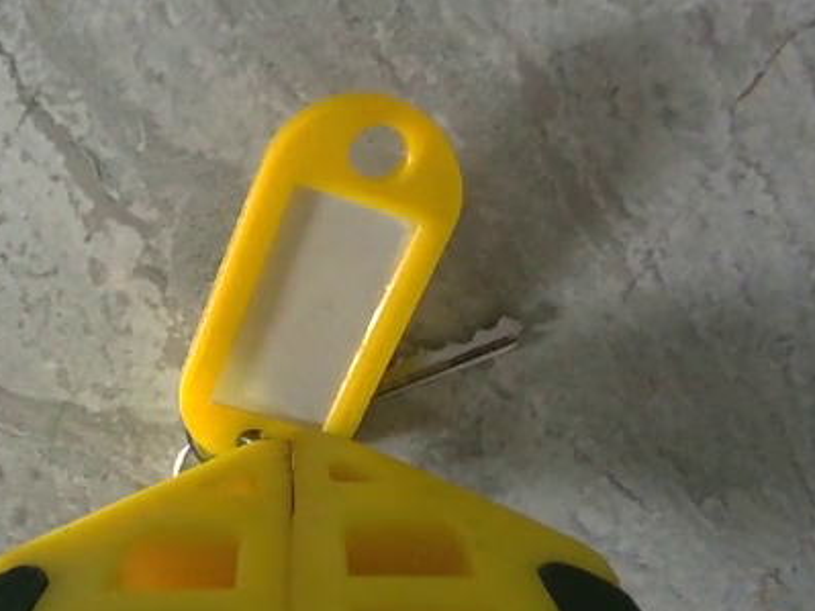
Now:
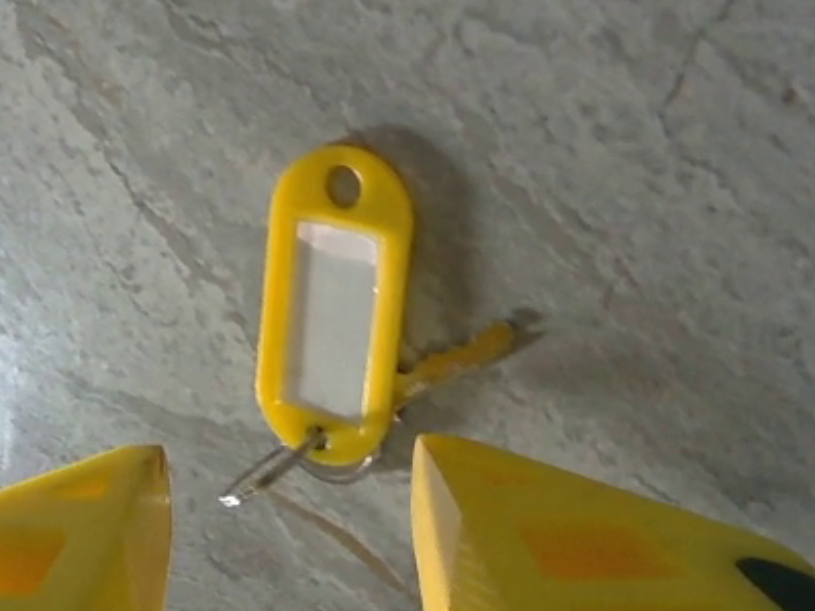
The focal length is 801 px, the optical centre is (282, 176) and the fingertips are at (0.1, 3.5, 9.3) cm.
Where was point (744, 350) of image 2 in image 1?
[742, 354]
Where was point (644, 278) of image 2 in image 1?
[670, 275]
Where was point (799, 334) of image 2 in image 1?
[793, 341]
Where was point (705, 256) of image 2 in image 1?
[733, 258]
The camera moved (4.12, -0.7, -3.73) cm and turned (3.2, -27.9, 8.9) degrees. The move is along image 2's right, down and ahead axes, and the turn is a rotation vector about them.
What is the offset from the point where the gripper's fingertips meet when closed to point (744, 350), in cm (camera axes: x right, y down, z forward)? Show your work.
Match in image 1: (742, 354)
Lens distortion: small
Without the rotation = (742, 354) rotated by (-3.2, 27.9, -8.9) degrees = (1624, 367)
Disparity in x = 1624 - 744 = 880 px
Pixels from centre = 1624 - 282 = 1342 px
Depth = (focal length * move right - pixels from centre * move ahead) / disparity = (801 * 4.12 - 1342 * (-3.73)) / 880 = (3300.12 - (-5005.66)) / 880 = 8305.78 / 880 = 9.4 cm
Right of the camera = (x - centre x) * depth / focal length = (744 - 282) * 9.4 / 801 = 5.4 cm
Down from the camera = (y - centre y) * depth / focal length = (350 - 176) * 9.4 / 801 = 2.0 cm
From the fingertips = (right, down, depth) - fingertips = (5.4, 2.0, 9.4) - (0.1, 3.5, 9.3) = (5.3, -1.5, 0.1) cm
Between the fingers? no
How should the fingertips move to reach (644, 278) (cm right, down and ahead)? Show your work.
Match in image 1: (670, 275)
Lens distortion: small
Without the rotation = (670, 275) rotated by (-3.2, 27.9, -8.9) degrees = (1406, 250)
Disparity in x = 1406 - 644 = 762 px
Pixels from centre = 1406 - 282 = 1124 px
Depth = (focal length * move right - pixels from centre * move ahead) / disparity = (801 * 4.12 - 1124 * (-3.73)) / 762 = (3300.12 - (-4192.52)) / 762 = 7492.64 / 762 = 9.8 cm
Right of the camera = (x - centre x) * depth / focal length = (644 - 282) * 9.8 / 801 = 4.4 cm
Down from the camera = (y - centre y) * depth / focal length = (278 - 176) * 9.8 / 801 = 1.2 cm
From the fingertips = (right, down, depth) - fingertips = (4.4, 1.2, 9.8) - (0.1, 3.5, 9.3) = (4.3, -2.3, 0.5) cm
Between the fingers? maybe
